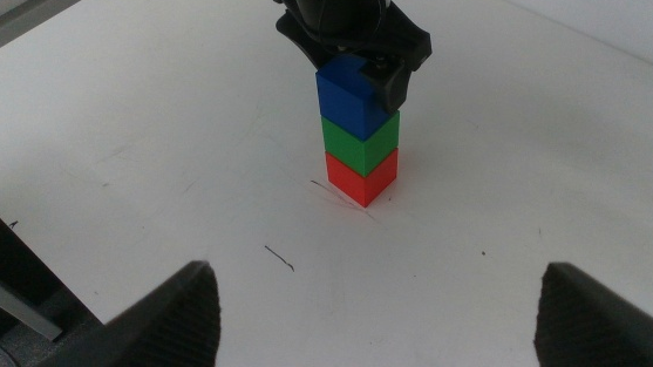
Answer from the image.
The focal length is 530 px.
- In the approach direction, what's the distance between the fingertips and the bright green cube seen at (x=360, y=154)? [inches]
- About 13 in, forward only.
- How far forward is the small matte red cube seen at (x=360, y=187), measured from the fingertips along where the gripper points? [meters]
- Roughly 0.36 m.
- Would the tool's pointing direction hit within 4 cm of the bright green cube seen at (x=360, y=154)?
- No
